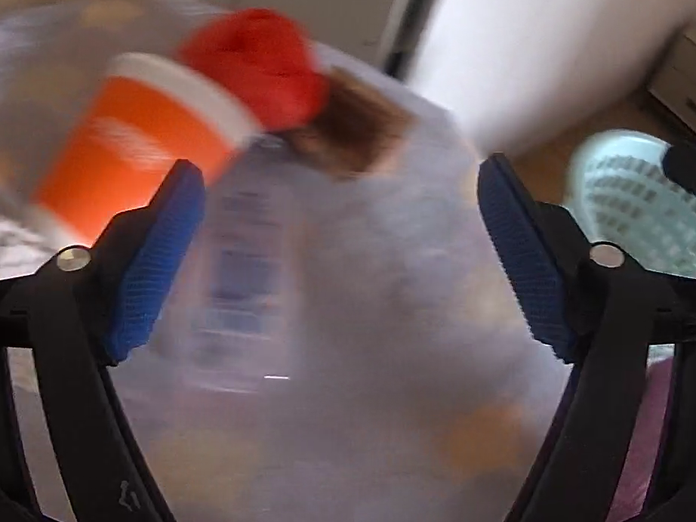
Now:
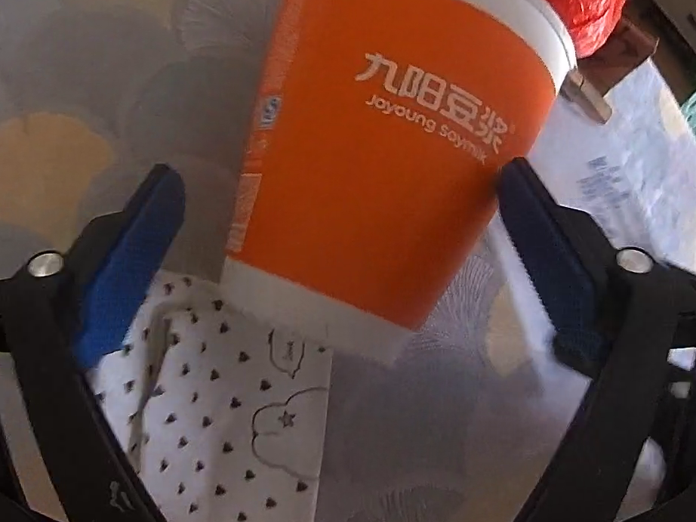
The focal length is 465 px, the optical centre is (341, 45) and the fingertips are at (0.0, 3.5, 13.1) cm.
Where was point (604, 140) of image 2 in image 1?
[370, 205]
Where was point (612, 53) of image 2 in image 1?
[367, 131]
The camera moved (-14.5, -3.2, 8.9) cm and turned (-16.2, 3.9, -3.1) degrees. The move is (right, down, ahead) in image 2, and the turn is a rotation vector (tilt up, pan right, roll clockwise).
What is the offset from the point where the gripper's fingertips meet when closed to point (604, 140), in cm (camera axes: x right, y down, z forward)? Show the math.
Match in image 1: (370, 205)
Lens distortion: too large to triangulate
Depth by eye: about 21.8 cm
Right of the camera: about 14.1 cm
Down from the camera: about 5.1 cm
From the fingertips = (right, down, depth) - fingertips = (14.1, 5.1, 21.8) - (0.0, 3.5, 13.1) = (14.1, 1.6, 8.7) cm
Between the fingers? no
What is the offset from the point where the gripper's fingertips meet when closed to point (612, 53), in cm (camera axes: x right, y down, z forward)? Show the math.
Match in image 1: (367, 131)
Lens distortion: too large to triangulate
Depth by eye: about 21.1 cm
Right of the camera: about 14.0 cm
Down from the camera: about 0.4 cm
From the fingertips = (right, down, depth) - fingertips = (14.0, 0.4, 21.1) - (0.0, 3.5, 13.1) = (14.0, -3.1, 8.0) cm
Between the fingers? no
